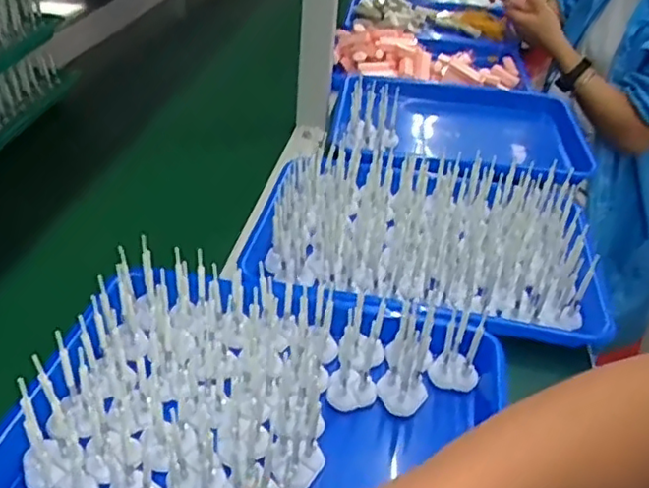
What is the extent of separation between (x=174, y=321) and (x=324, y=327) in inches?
4.70

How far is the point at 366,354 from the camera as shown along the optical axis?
20.53 inches

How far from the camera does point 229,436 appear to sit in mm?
442

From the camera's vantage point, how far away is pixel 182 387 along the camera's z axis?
47.3 cm

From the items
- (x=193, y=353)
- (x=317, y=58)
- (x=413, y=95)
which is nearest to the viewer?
(x=193, y=353)

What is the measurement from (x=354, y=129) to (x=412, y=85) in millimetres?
175

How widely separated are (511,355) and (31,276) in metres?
0.490

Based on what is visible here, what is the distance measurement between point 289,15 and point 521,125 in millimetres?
374

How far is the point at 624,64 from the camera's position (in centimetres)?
104.3

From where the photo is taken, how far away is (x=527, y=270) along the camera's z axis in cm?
62.0

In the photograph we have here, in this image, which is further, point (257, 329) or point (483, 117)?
point (483, 117)

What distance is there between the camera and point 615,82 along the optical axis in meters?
1.063

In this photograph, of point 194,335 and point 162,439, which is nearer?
point 162,439

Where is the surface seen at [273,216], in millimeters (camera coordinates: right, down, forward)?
(-46, -25, 595)

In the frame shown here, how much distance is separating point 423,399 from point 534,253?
0.743 feet

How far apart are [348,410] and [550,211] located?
321 mm

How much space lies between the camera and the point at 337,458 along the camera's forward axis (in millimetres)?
457

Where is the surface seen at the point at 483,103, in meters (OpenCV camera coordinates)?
(0.230, -0.203, 0.947)

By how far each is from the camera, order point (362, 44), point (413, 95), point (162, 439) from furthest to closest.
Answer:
1. point (362, 44)
2. point (413, 95)
3. point (162, 439)

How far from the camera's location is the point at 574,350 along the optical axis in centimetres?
54.9

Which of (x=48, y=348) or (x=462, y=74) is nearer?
(x=48, y=348)

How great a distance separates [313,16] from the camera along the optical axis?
0.821 m

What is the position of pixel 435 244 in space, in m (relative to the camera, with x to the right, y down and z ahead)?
(0.104, 0.000, 0.612)
